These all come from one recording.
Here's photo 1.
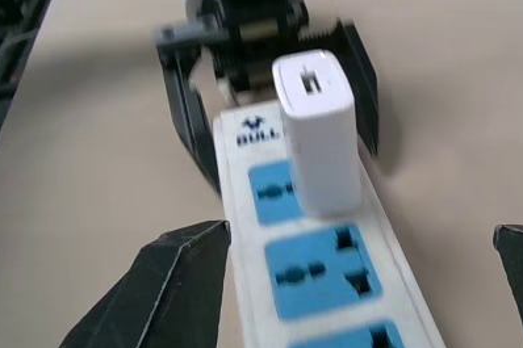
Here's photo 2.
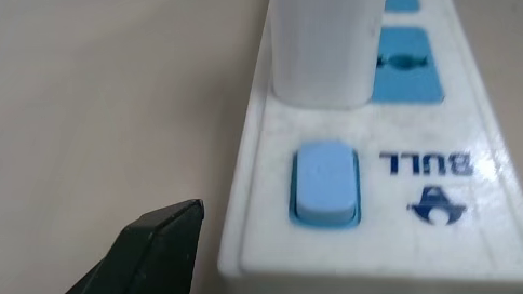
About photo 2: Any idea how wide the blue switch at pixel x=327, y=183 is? 12 millimetres.
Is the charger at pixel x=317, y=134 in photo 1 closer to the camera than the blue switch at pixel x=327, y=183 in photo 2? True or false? False.
